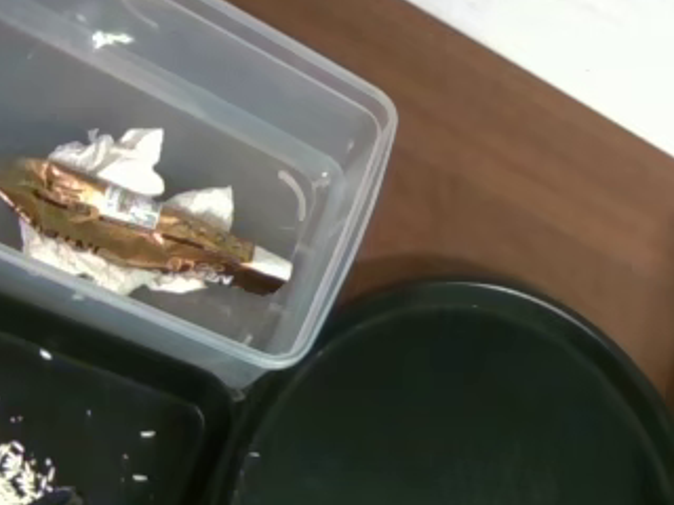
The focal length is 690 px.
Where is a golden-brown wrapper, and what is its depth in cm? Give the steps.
Position in the image: (81, 209)
Opposite edges: (113, 259), (138, 194)
Apparent size = sqrt((138 - 113)^2 + (259 - 194)^2) = 70 px
True size: about 3.8 cm
Distance from the camera = focal length * true size / apparent size = 690 * 3.8 / 70 = 37.5 cm
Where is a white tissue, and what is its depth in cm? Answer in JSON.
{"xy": [119, 163], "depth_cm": 37.9}
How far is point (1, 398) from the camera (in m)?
0.357
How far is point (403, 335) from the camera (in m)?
0.476
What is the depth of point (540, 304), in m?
0.510
